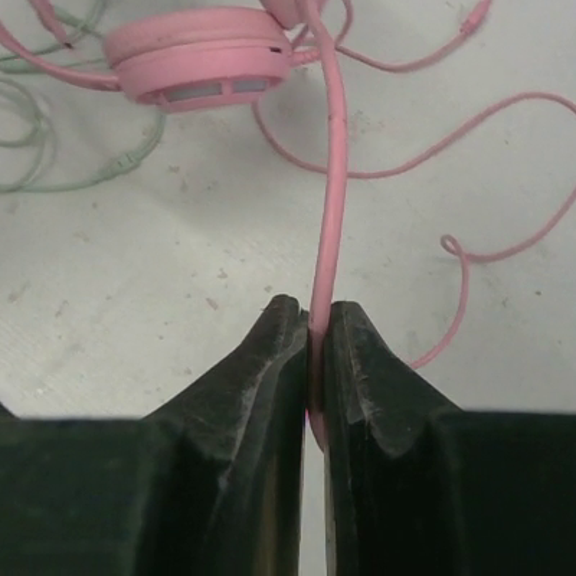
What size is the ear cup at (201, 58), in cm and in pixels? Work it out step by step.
Real span ≈ 9.7 cm
Edges: (114, 70), (290, 46)
Apparent span = √((290 - 114)² + (70 - 46)²) = 178 px
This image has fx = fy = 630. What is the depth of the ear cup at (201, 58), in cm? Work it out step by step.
Depth = focal length · real span / apparent span = 630 · 9.7 / 178 = 34.3 cm
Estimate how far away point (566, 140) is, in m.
0.547
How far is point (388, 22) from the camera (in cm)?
55.5
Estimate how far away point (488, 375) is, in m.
0.497
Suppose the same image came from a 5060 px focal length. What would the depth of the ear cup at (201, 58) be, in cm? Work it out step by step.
Depth = focal length · real span / apparent span = 5060 · 9.7 / 178 = 275.7 cm
